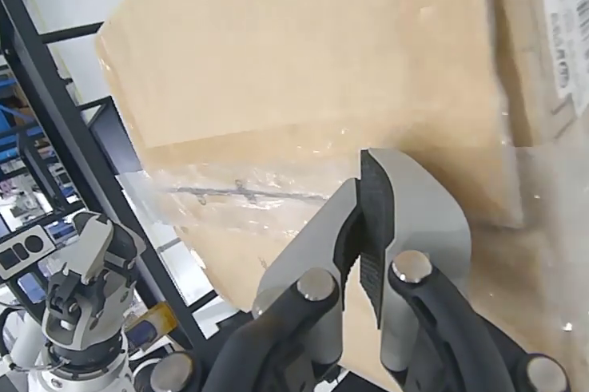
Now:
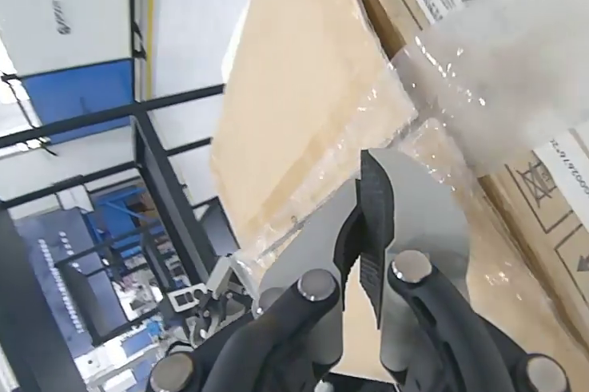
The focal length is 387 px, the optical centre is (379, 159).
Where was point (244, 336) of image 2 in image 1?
on the gripper
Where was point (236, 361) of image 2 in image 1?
on the gripper
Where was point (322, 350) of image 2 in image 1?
on the gripper
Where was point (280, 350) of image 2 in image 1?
on the gripper
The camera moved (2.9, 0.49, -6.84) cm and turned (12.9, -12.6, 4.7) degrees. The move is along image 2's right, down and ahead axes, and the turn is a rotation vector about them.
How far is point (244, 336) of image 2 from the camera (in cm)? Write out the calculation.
In image 1: it moves with the camera, so can't triangulate
Depth ≈ 7.1 cm
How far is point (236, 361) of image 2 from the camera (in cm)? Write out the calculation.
In image 1: it moves with the camera, so can't triangulate
Depth ≈ 6.5 cm
